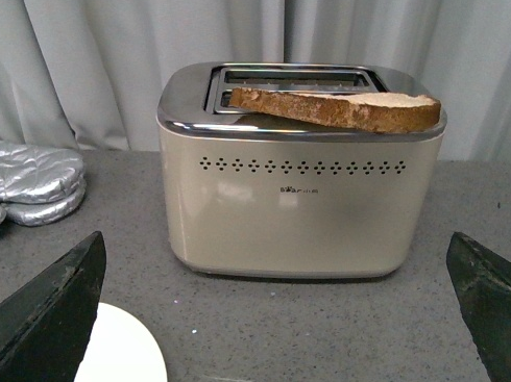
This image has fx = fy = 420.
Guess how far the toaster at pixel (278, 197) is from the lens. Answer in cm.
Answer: That's 35.4 cm.
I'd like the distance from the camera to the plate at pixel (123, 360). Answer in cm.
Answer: Approximately 34.2 cm.
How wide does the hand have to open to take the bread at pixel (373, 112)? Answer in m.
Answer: roughly 0.020 m
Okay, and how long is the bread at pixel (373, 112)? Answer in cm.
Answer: 14.0 cm end to end.
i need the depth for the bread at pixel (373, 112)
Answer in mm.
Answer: The bread at pixel (373, 112) sits about 252 mm away.
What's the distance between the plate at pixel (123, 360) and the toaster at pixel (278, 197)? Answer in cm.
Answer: Around 18.8 cm, point to point.
